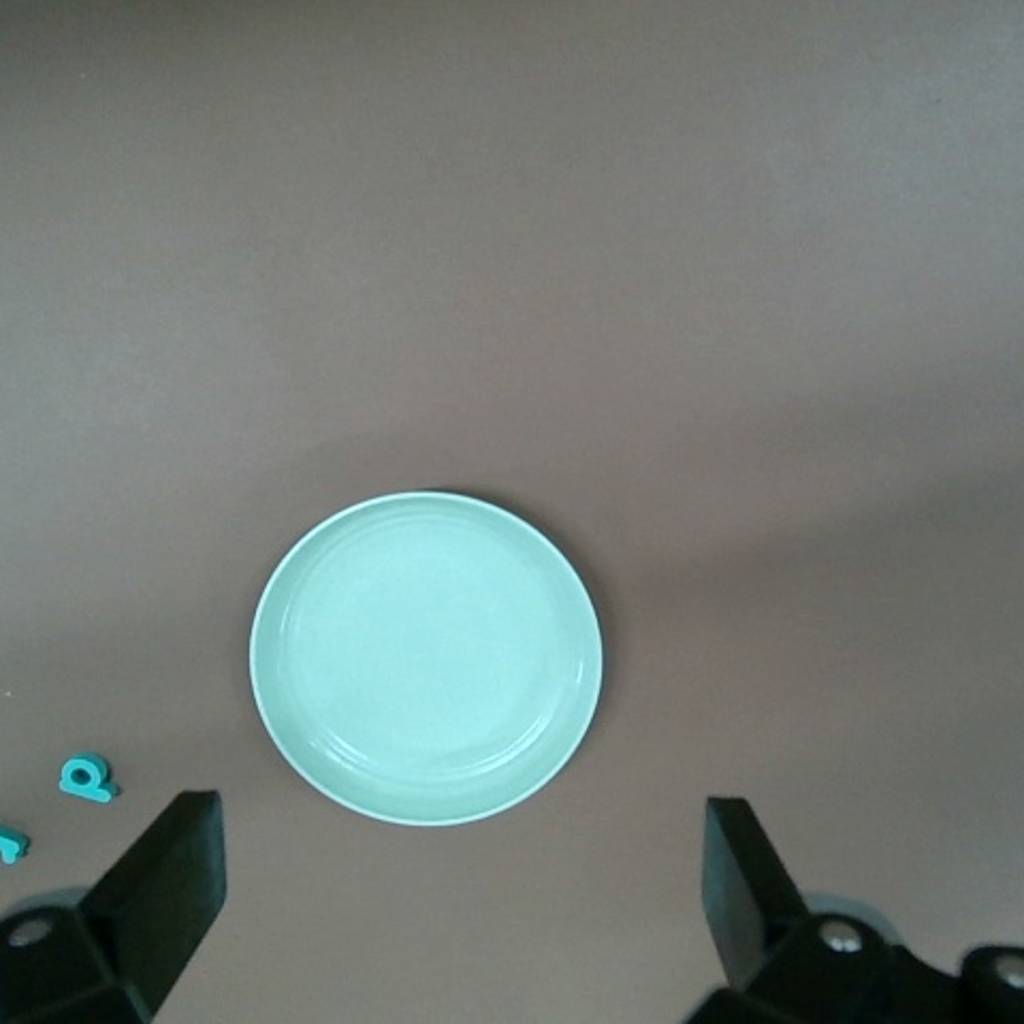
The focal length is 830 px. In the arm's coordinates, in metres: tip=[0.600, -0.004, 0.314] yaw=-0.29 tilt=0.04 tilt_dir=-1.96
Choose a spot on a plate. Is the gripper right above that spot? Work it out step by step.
Plate: pixel (427, 634)
Spot straight below the gripper: (503, 534)
Gap right in the picture ~ -0.046 m
Gap up in the picture ~ -0.061 m
Picture right, in the arm's axes = (cos(yaw), sin(yaw)) = (cos(-0.29), sin(-0.29)) = (0.958, -0.286)
Picture up, in the arm's axes = (-sin(yaw), cos(yaw)) = (0.286, 0.958)
Move = gap right * picture right + gap up * picture up = -0.046 * (0.958, -0.286) + (-0.061) * (0.286, 0.958) = (-0.062, -0.045) m
New position = tip + move = (0.600, -0.004) + (-0.062, -0.045) = (0.538, -0.049) m
Distance to move = sqrt((-0.062)**2 + (-0.045)**2) = 0.077 m
Lined up (within 0.02 m)? 0.077 >= 0.02, so no
